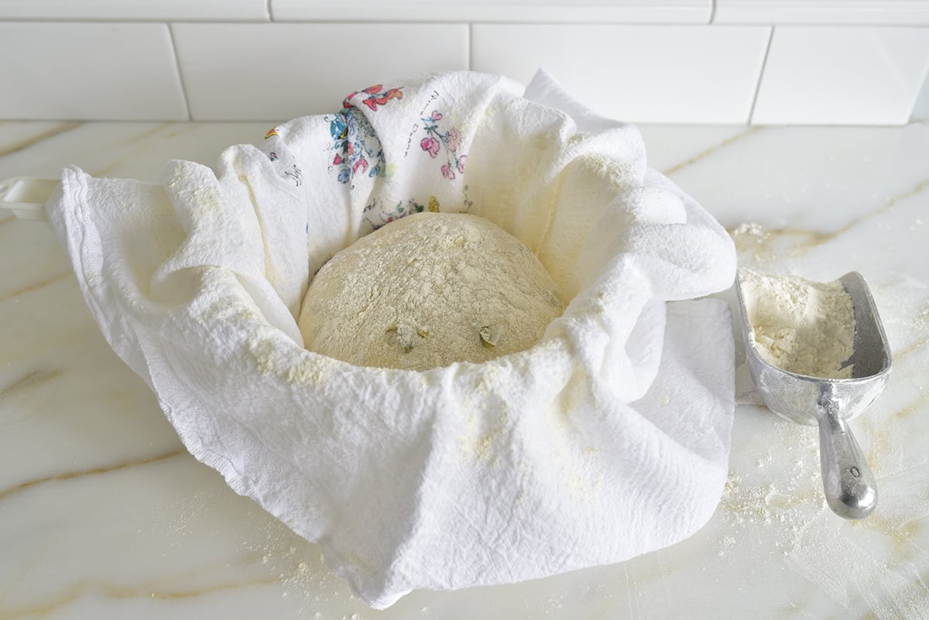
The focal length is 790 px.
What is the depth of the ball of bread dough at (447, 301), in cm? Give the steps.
Endpoints: (297, 324), (558, 287)
Actual size ≈ 18.9 cm
Size in pixels = √((558 - 297)² + (324 - 287)²) = 264 px
Distance = focal length × actual size / size in pixels = 790 × 18.9 / 264 = 56.6 cm
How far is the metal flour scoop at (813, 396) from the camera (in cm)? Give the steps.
Endpoints: (737, 276), (869, 514)
Actual size ≈ 18.4 cm
Size in pixels = √((869 - 737)² + (514 - 276)²) = 272 px
Distance = focal length × actual size / size in pixels = 790 × 18.4 / 272 = 53.4 cm
